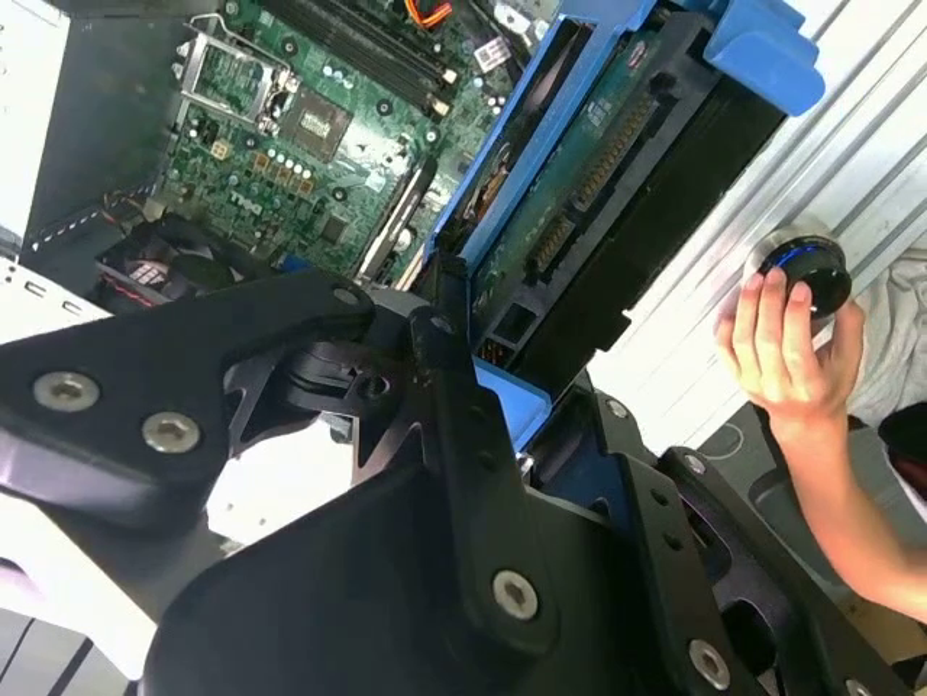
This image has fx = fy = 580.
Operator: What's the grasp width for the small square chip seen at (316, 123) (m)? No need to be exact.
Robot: 0.04m.
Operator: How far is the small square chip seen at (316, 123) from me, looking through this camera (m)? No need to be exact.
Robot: 0.42m.
